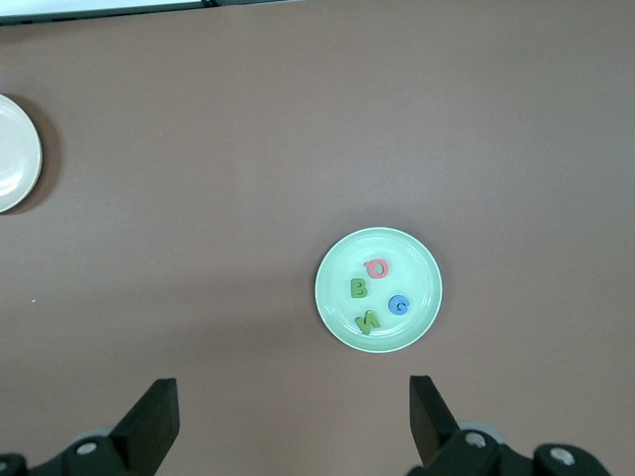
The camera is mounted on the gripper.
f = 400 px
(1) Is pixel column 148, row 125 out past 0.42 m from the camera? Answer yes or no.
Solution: yes
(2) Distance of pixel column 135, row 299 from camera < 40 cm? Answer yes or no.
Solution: no
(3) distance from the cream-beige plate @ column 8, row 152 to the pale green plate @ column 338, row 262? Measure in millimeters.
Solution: around 555 mm
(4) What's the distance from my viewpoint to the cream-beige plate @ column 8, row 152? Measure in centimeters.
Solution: around 63 cm
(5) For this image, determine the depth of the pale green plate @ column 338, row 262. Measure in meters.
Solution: around 0.63 m
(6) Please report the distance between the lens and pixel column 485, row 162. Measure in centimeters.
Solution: around 62 cm
